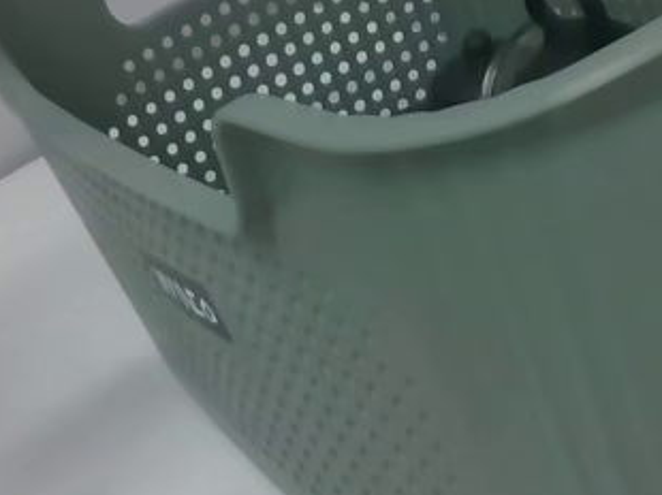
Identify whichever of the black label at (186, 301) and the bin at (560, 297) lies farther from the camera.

The black label.

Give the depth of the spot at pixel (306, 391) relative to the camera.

34.3 cm.

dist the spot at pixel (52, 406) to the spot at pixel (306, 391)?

26.1 cm.

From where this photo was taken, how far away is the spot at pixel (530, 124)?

21.2 cm.

